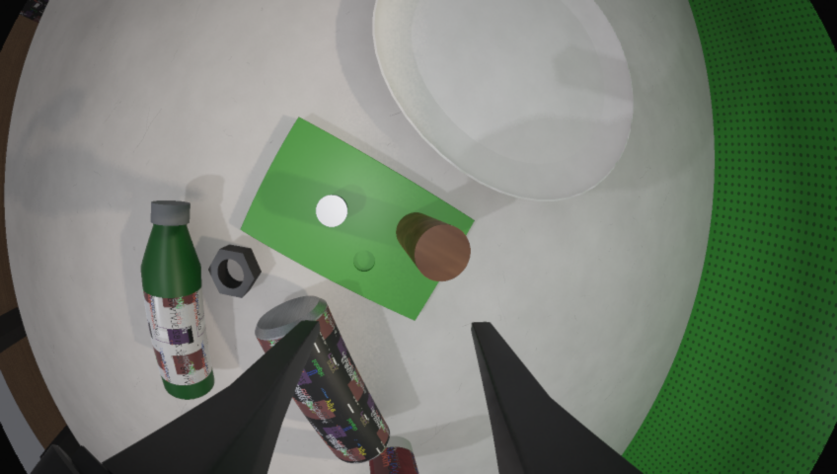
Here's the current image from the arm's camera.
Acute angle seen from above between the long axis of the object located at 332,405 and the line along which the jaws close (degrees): 75 degrees
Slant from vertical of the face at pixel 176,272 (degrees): 40 degrees
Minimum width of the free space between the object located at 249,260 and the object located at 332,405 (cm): 2 cm
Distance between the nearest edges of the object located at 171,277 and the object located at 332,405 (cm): 5 cm
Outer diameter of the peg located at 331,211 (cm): 2 cm
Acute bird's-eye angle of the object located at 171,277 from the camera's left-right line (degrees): 81 degrees
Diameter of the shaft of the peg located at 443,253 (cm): 3 cm
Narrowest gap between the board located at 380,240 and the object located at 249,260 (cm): 1 cm
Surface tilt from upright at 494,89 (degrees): 90 degrees
